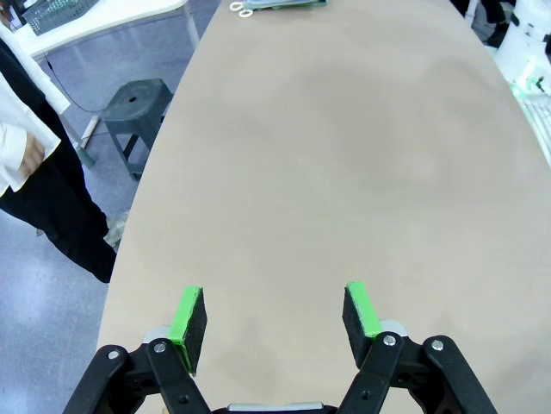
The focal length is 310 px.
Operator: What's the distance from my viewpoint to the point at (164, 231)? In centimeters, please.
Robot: Roughly 35.0 cm from the viewpoint.
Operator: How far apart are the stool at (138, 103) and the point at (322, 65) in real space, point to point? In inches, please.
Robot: approx 39.1 in
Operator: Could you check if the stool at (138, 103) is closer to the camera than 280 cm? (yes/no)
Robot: Yes
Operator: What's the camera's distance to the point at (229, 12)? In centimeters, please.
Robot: It's about 61.2 cm away.
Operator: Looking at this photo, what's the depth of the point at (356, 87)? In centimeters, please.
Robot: I'd say 43.6 cm.
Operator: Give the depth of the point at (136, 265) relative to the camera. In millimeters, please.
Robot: Roughly 333 mm from the viewpoint.
